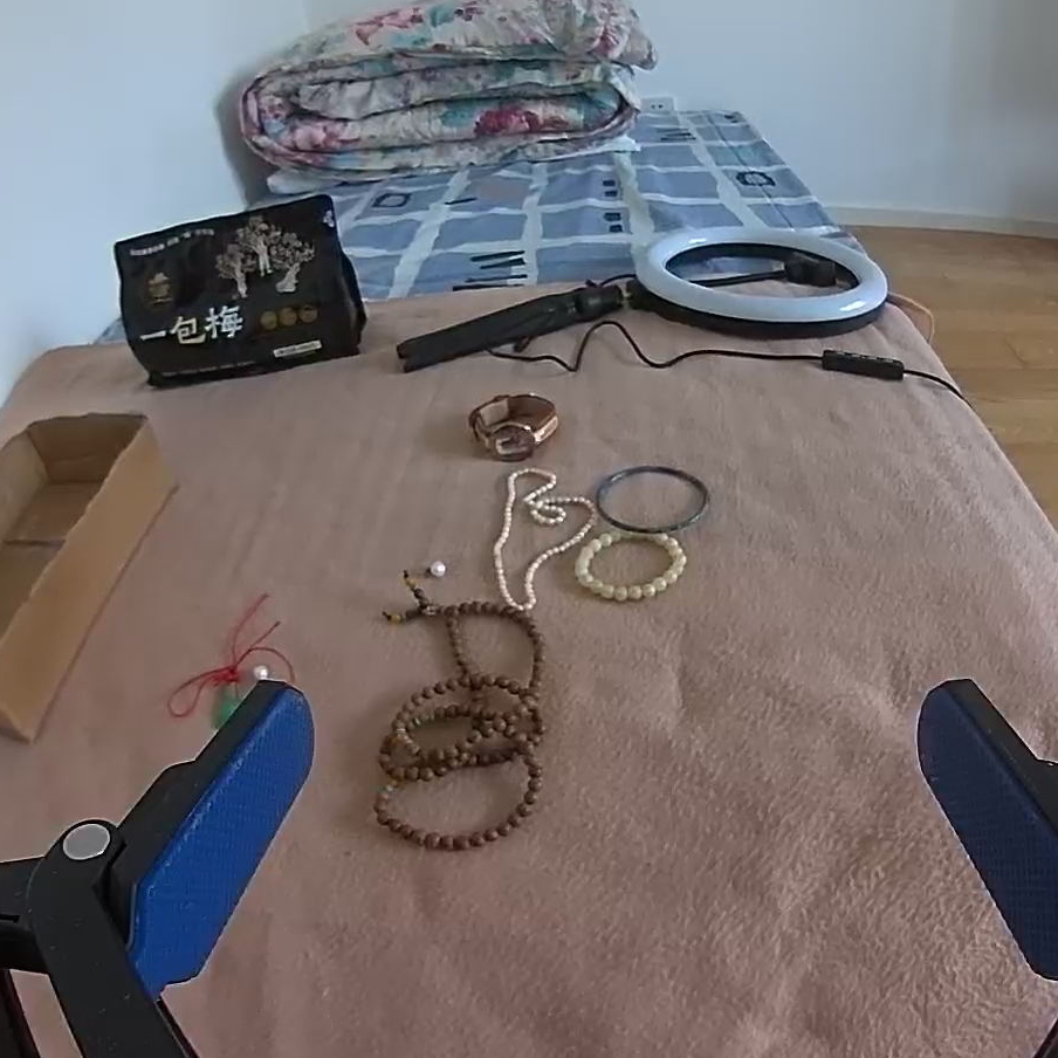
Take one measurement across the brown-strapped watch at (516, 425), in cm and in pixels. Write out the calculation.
True size ≈ 6.3 cm
Opposite edges: (476, 439), (556, 412)
Size in pixels = √((556 - 476)² + (439 - 412)²) = 84 px
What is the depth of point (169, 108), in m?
0.896
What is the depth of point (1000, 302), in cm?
138.1
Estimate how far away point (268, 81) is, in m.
1.014
